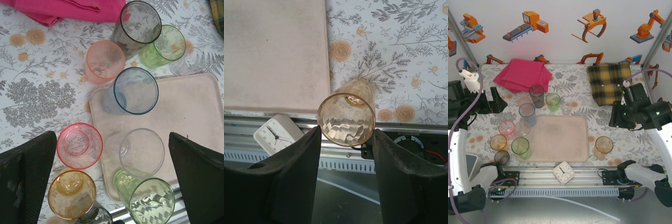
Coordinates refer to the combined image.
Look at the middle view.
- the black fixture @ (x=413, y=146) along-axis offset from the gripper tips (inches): 3.9
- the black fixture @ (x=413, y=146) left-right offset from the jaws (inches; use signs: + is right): +5.0
